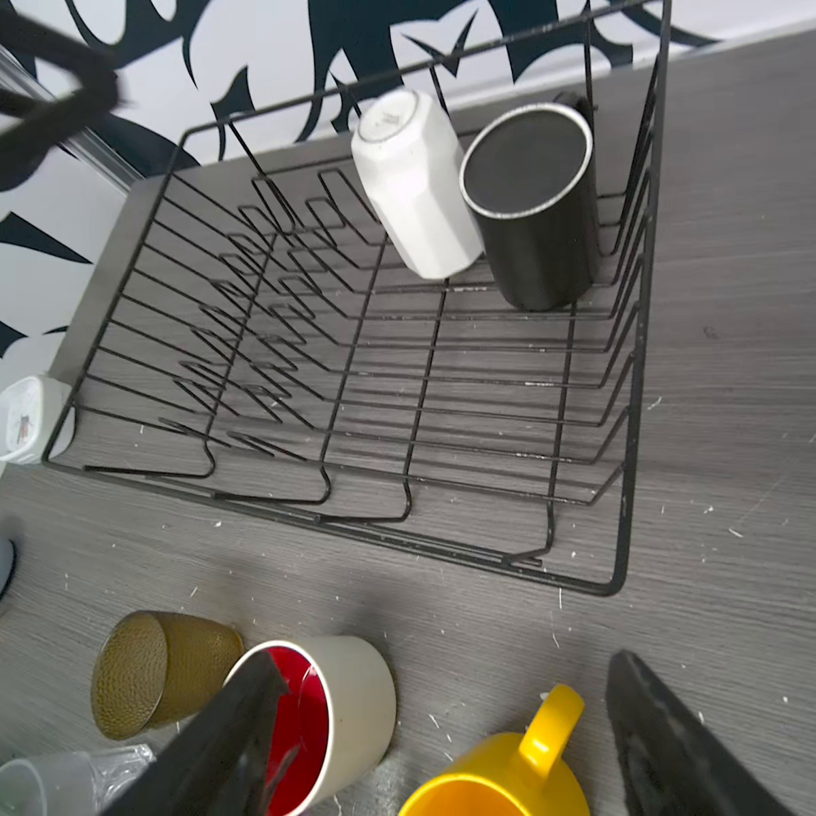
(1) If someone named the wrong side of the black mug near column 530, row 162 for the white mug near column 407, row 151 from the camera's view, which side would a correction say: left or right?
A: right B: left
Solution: B
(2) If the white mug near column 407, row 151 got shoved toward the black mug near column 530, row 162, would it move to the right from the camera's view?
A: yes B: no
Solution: A
